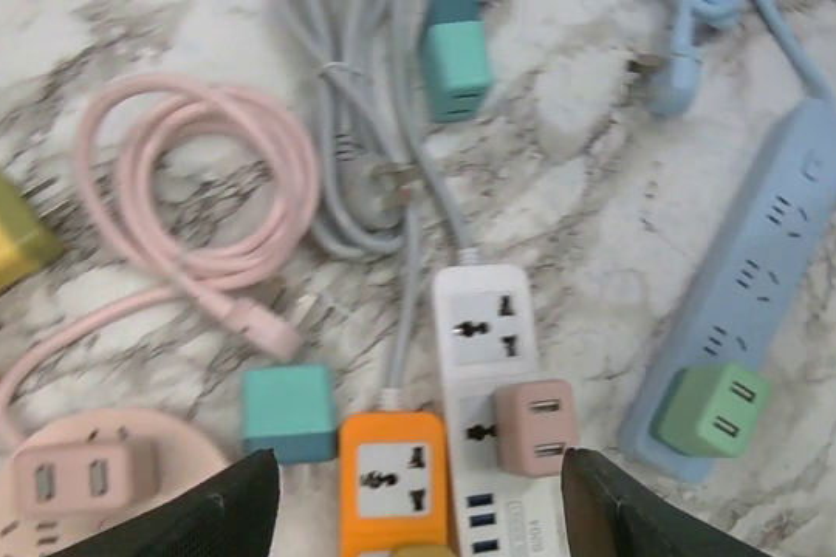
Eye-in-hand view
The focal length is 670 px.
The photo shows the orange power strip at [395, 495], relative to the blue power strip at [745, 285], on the left.
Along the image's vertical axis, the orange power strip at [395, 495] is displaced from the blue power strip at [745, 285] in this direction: down.
